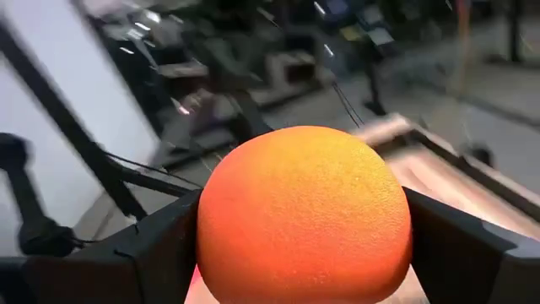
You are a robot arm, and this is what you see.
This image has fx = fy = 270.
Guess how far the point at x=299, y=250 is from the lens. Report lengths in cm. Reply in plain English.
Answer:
The distance from the camera to the point at x=299, y=250 is 7.6 centimeters.
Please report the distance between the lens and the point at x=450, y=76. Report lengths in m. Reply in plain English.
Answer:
Measured from the camera, the point at x=450, y=76 is 2.929 meters away.
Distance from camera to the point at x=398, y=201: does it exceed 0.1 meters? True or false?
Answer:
False
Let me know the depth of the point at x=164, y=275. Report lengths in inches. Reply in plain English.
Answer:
The depth of the point at x=164, y=275 is 2.9 inches.
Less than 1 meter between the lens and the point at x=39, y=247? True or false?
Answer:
True
